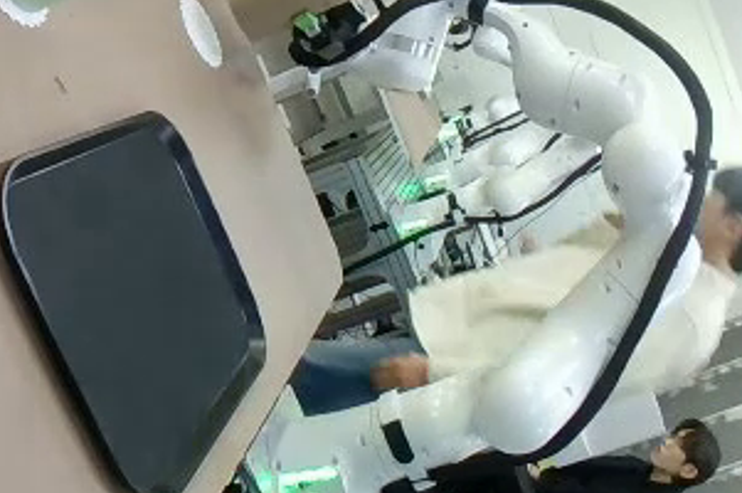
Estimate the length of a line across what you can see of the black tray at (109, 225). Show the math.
Physical size ≈ 25.8 cm
Edges: (70, 144), (208, 446)
Size in the image = √((208 − 70)² + (446 − 144)²) = 332 px
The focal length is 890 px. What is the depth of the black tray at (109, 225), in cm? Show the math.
Depth = focal length × physical size ÷ size in the image = 890 × 25.8 ÷ 332 = 69.2 cm
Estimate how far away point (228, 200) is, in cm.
93.5
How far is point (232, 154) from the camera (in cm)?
99.0
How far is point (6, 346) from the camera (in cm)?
52.1
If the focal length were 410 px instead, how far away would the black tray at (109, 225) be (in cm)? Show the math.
Depth = focal length × physical size ÷ size in the image = 410 × 25.8 ÷ 332 = 31.9 cm
